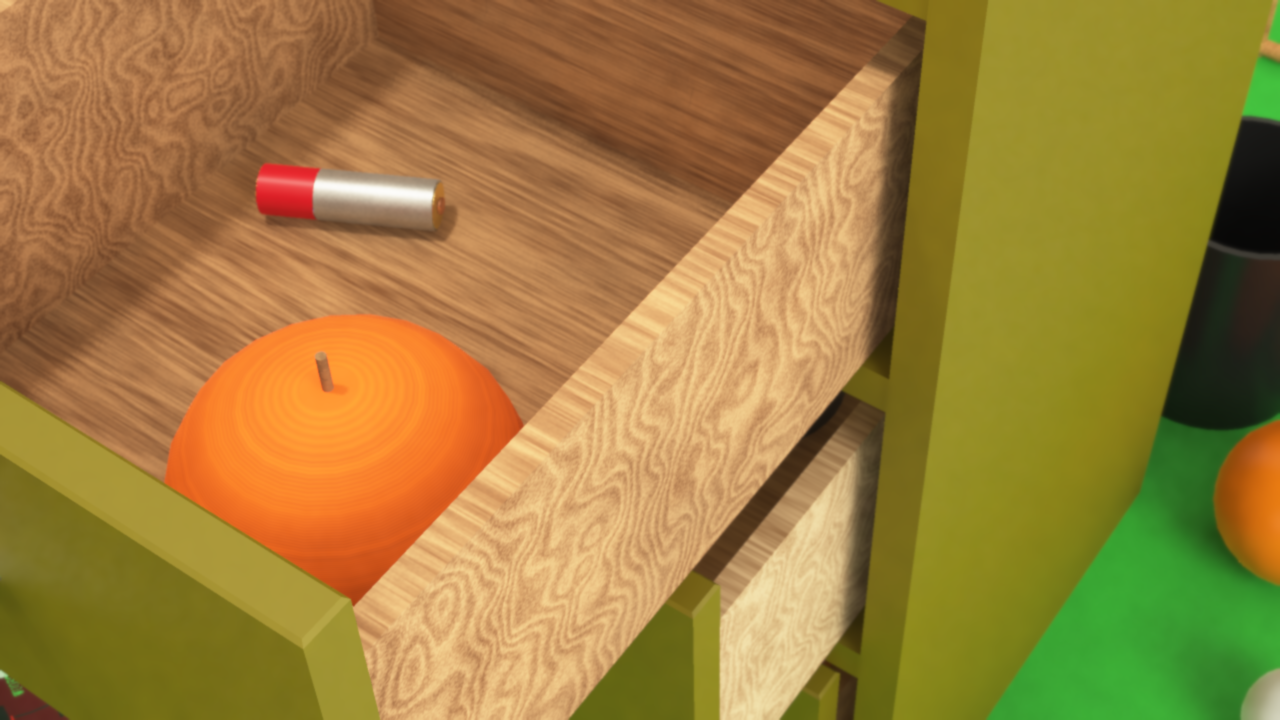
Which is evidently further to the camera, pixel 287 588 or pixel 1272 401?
pixel 1272 401

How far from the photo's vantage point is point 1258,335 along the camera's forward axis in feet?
2.64

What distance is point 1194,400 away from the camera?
0.84m

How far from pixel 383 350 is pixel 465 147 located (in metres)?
0.16

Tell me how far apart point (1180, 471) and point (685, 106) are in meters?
0.39

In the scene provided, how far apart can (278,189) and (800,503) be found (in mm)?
166

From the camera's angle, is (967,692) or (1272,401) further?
(1272,401)

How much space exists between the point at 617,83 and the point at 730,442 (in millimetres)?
133

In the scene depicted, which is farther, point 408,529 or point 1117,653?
point 1117,653

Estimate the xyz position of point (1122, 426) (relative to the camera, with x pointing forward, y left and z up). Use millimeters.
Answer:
(734, -179, -25)

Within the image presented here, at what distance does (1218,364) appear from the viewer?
81.9 cm

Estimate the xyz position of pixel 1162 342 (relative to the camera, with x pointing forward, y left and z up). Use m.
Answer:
(0.728, -0.192, 0.006)

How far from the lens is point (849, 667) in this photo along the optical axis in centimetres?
62.1

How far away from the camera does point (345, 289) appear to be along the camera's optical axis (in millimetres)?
535

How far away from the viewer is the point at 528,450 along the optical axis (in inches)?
14.95

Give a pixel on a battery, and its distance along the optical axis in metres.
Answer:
(350, 197), 0.540 metres

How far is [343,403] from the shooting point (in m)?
0.41

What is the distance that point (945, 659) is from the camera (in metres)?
0.65
